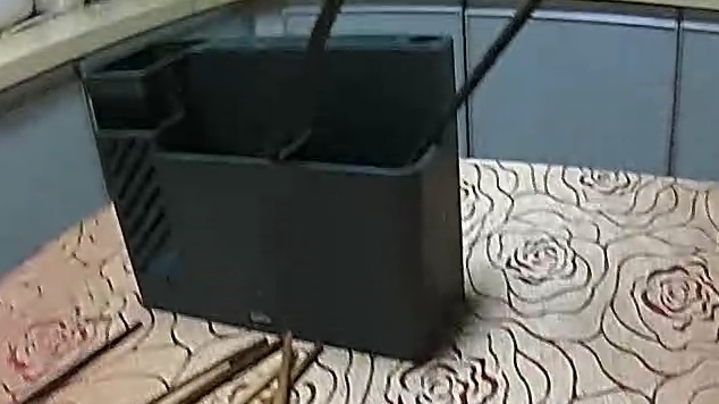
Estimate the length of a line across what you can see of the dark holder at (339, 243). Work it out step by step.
Actual size ≈ 16.6 cm
Opposite edges: (269, 41), (276, 330)
Size in pixels = √((276 - 269)² + (330 - 41)²) = 289 px
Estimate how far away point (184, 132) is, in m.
0.394
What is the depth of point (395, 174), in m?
0.326
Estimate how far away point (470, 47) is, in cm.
116.2
